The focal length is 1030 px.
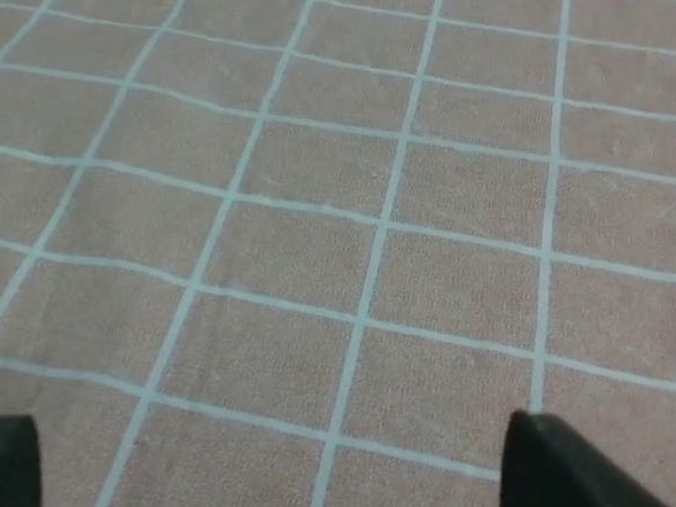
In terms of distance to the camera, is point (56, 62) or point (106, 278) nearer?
point (106, 278)

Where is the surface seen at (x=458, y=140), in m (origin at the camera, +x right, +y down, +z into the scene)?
(0.039, -0.037, 0.343)

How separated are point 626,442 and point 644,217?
0.086m

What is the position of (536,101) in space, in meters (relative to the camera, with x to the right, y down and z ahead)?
(0.068, -0.052, 0.362)

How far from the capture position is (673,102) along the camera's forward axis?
369 millimetres

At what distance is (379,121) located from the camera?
34.6cm

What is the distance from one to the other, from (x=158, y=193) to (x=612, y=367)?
0.138 meters

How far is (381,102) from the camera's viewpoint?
354 mm

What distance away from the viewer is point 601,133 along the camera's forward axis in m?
0.352

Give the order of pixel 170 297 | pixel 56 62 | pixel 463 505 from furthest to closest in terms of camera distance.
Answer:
pixel 56 62, pixel 170 297, pixel 463 505

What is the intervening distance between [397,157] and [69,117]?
108mm

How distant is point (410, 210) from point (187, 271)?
2.82 inches

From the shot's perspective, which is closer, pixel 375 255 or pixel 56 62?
pixel 375 255

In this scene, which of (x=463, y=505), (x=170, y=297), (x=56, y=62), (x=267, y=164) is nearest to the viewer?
(x=463, y=505)

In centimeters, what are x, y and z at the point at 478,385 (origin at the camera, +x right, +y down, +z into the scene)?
(3.5, 3.4, 27.2)

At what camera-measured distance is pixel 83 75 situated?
13.80 inches

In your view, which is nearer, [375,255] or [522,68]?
[375,255]

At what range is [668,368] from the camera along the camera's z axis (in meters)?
0.283

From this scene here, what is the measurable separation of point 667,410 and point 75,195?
0.573 ft

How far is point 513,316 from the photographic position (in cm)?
29.0

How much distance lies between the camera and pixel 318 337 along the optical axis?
278 millimetres

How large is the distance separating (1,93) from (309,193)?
0.368ft

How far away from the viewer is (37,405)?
0.831 ft
